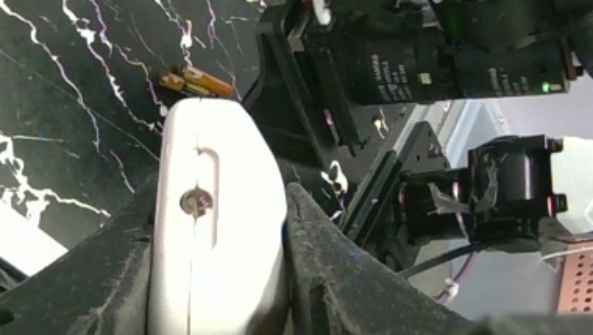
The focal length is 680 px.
**Of the two, the spot at pixel [562, 78] and the spot at pixel [149, 11], which one is farther back?**
The spot at pixel [149, 11].

**Does the spot at pixel [298, 275] or the spot at pixel [492, 128] sit farther from the camera?**
The spot at pixel [492, 128].

**Compute the depth of the spot at pixel [46, 282] in camera coordinates.**
0.087 m.

**depth of the spot at pixel [339, 295]**
0.086 m.

**From this vantage point, how far off is the spot at pixel [364, 179]?**
0.612 m.

